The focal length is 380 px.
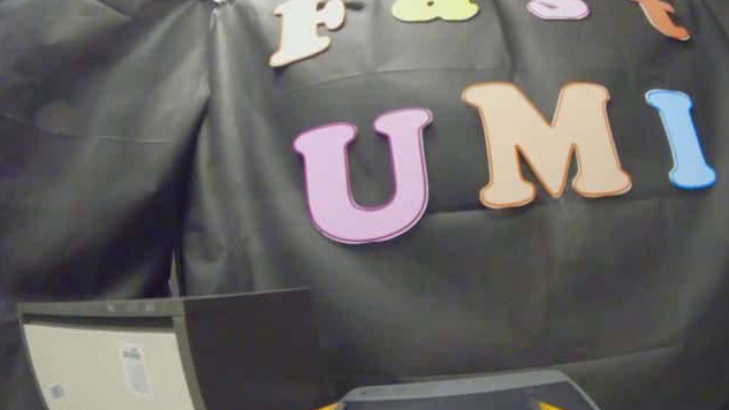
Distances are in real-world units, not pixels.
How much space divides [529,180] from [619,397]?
1.877ft

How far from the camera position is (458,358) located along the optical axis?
26.21 inches

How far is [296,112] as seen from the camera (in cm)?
87.3

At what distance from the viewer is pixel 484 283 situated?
682 millimetres

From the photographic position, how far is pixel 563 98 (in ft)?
2.345

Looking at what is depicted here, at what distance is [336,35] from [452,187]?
566 millimetres

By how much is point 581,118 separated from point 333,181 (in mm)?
553

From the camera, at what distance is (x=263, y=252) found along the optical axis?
0.824 metres

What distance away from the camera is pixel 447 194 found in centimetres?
73.4

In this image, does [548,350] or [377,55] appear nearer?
[548,350]

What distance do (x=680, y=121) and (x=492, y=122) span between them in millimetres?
466

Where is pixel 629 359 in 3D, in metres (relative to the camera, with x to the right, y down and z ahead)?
(0.531, 0.351, 0.564)

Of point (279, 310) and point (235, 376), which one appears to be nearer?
point (235, 376)

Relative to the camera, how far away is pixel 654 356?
1.797ft

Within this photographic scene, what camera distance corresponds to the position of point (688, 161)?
61.5cm

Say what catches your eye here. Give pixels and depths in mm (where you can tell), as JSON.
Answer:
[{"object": "dark glossy lid", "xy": [452, 399]}, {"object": "wall", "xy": [685, 293], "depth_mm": 557}]

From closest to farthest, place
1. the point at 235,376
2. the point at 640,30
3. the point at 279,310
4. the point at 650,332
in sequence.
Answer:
the point at 235,376
the point at 279,310
the point at 650,332
the point at 640,30

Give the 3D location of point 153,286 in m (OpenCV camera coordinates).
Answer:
(-0.501, 0.186, 0.762)
